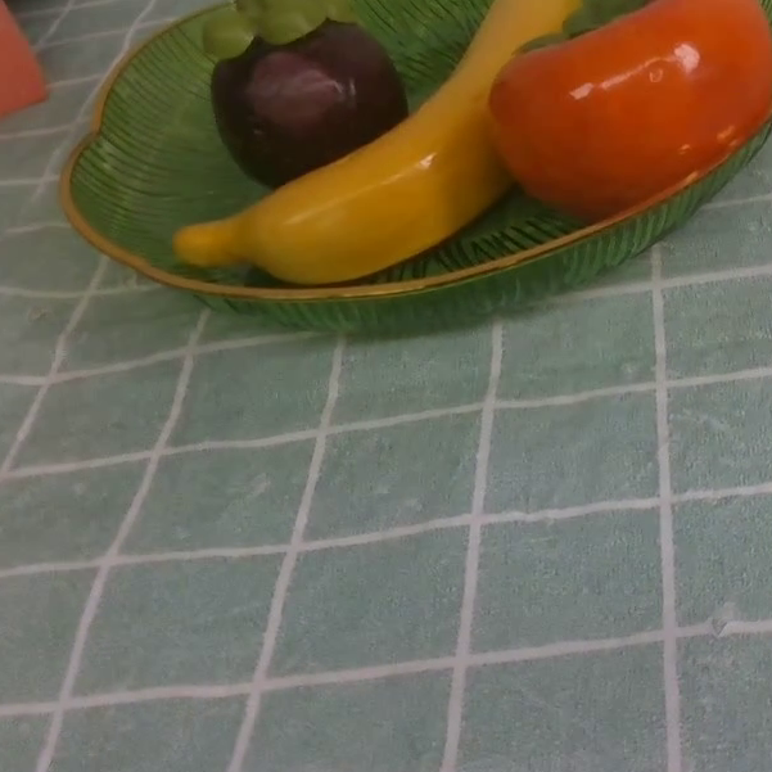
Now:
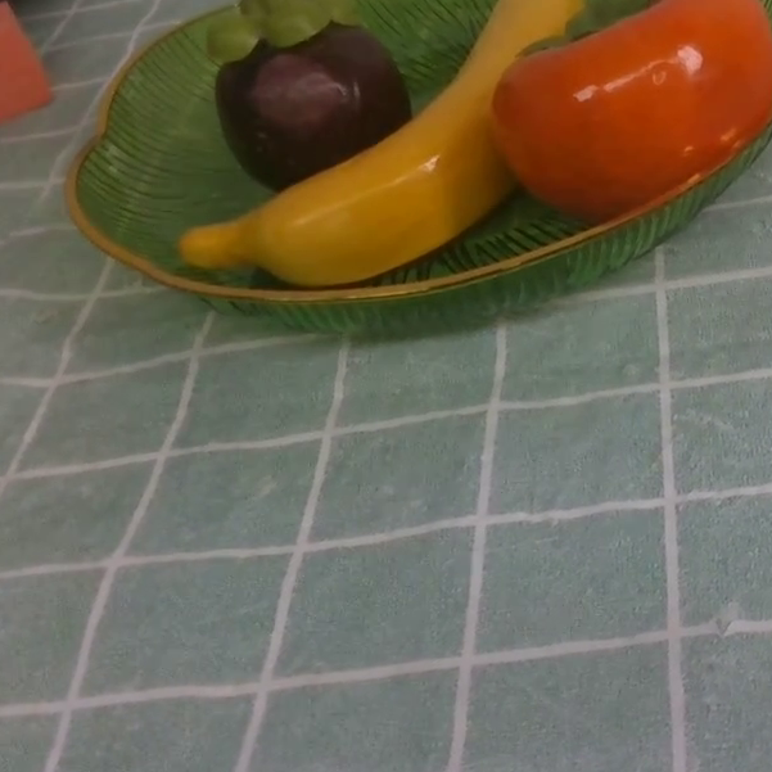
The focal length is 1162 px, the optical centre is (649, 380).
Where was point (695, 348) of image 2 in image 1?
[691, 347]
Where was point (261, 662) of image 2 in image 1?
[254, 662]
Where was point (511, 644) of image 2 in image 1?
[506, 644]
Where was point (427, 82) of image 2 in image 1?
[423, 80]
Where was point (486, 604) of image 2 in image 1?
[480, 604]
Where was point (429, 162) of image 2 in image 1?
[425, 160]
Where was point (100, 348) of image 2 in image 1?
[95, 346]
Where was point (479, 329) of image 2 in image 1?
[475, 327]
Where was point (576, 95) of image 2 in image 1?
[572, 93]
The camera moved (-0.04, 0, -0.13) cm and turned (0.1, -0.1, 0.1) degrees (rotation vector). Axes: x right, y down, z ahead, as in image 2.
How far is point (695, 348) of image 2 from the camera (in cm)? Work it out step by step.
Match in image 1: (691, 347)
Lens distortion: small
Without the rotation = (691, 347) rotated by (-0.1, 0.1, -0.1) degrees = (693, 349)
Disparity in x = 693 − 695 = -2 px, too small to triangulate
Estimated depth ≈ 32.6 cm
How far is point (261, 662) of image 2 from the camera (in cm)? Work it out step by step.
Match in image 1: (254, 662)
Lens distortion: small
Without the rotation = (254, 662) rotated by (-0.1, 0.1, -0.1) degrees = (257, 665)
Disparity in x = 257 − 261 = -4 px, too small to triangulate
Estimated depth ≈ 27.5 cm
